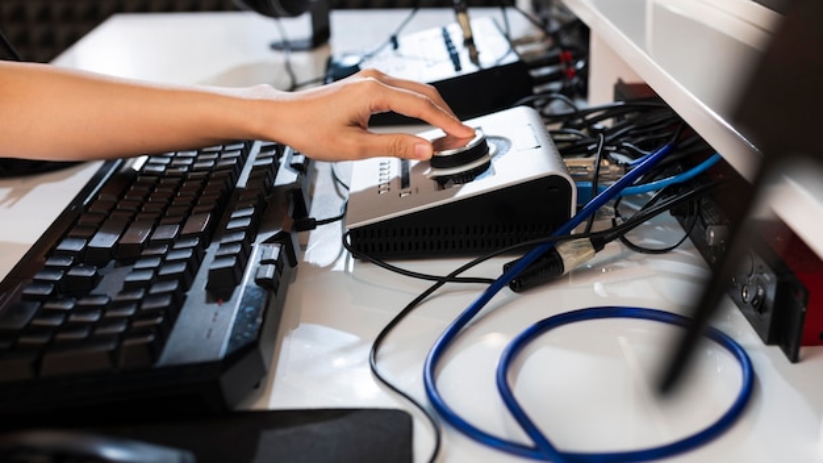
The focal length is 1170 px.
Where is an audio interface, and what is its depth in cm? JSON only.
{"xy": [462, 191], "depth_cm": 85.5}
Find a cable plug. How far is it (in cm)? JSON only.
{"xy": [552, 263], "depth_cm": 82.8}
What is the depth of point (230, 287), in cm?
78.4
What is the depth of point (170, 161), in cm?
98.6
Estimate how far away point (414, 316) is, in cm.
81.2
